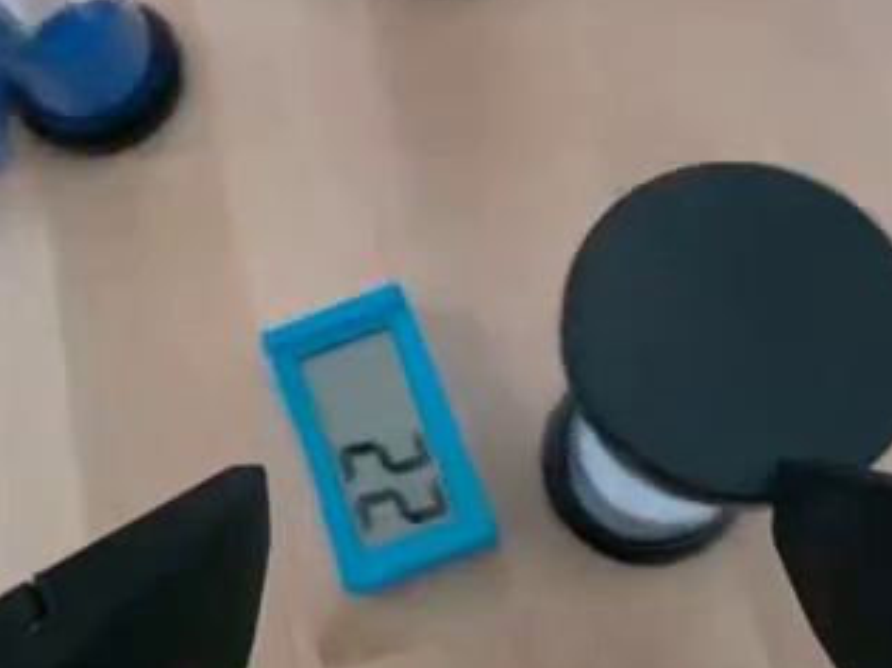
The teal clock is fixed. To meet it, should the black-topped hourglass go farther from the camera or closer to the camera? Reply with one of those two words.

farther

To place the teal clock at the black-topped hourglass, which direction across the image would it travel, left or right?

right

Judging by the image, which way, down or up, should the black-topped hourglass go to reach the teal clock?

down

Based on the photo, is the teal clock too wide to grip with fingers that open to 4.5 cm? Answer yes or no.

no

